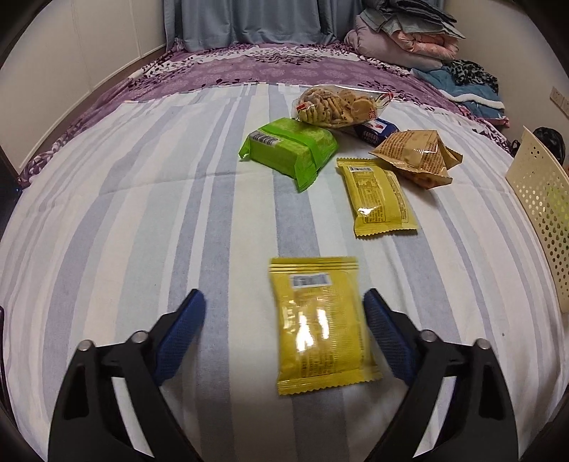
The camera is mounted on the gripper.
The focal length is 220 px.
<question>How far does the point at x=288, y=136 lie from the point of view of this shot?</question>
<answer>Roughly 17.6 centimetres</answer>
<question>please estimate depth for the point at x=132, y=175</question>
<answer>Roughly 18.9 centimetres</answer>
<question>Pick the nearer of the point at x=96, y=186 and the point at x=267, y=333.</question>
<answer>The point at x=267, y=333</answer>
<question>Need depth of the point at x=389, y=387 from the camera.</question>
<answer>Roughly 9.0 centimetres</answer>
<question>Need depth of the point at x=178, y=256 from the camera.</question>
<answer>Roughly 13.6 centimetres</answer>
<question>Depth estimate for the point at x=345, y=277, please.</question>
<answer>Roughly 12.2 centimetres</answer>
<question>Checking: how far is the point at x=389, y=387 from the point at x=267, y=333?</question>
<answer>Roughly 7.9 centimetres</answer>
